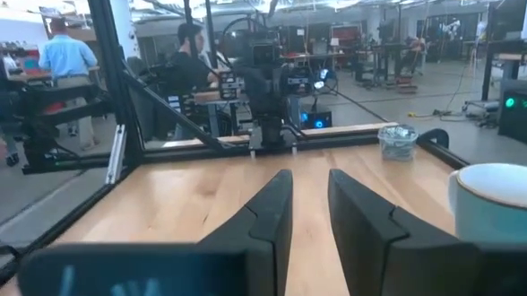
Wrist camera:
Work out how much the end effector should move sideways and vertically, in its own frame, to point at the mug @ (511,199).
Move the gripper 18.7 cm right and 8.5 cm down.
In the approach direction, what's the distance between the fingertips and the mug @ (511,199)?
Around 12.2 cm forward.
